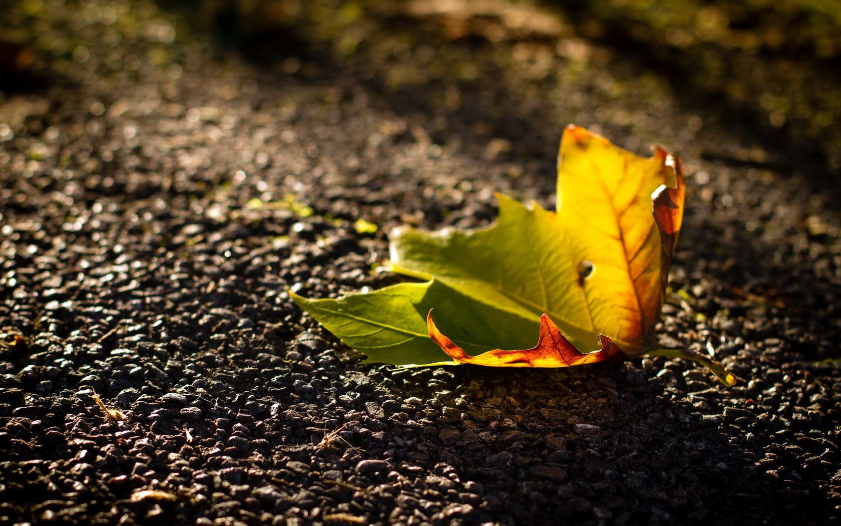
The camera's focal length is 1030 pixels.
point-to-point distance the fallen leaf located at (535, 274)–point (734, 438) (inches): 3
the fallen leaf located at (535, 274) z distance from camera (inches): 14
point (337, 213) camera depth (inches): 17
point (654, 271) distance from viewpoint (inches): 13
